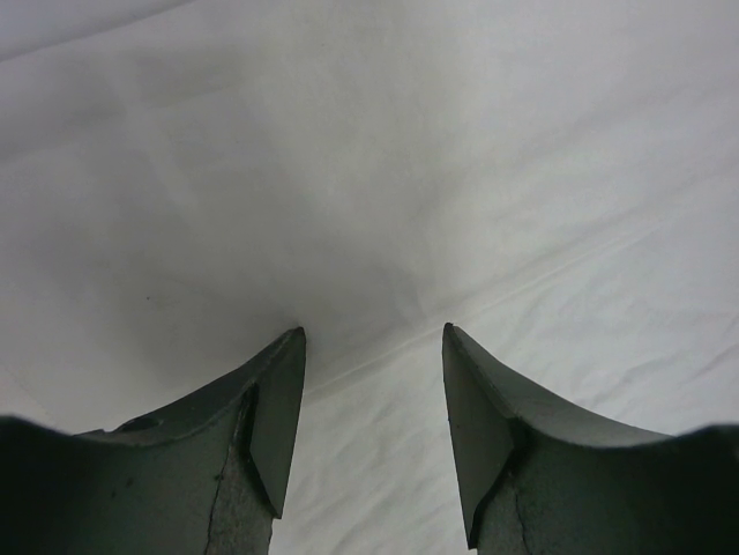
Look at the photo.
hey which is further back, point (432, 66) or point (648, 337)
point (648, 337)
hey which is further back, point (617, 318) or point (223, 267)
point (617, 318)
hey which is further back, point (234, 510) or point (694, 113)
point (694, 113)
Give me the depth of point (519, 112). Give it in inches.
5.8 inches
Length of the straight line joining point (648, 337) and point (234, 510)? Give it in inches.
7.9 inches
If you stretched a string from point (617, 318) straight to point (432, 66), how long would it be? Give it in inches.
5.4 inches
